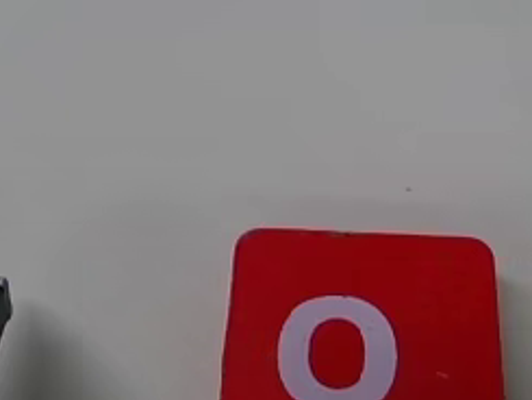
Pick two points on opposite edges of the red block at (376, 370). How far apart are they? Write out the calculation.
Physical span: about 3.2 cm
Edges: (224, 363), (499, 376)
Span in the image = sqrt((499 - 224)^2 + (376 - 363)^2) = 275 px
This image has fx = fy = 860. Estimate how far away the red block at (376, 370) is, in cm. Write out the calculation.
Depth = focal length * physical span / span in the image = 860 * 3.2 / 275 = 10.0 cm
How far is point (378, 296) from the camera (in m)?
0.10
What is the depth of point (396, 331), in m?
0.10
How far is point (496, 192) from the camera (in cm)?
11.9
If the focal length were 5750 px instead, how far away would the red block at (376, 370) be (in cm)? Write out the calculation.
Depth = focal length * physical span / span in the image = 5750 * 3.2 / 275 = 66.9 cm
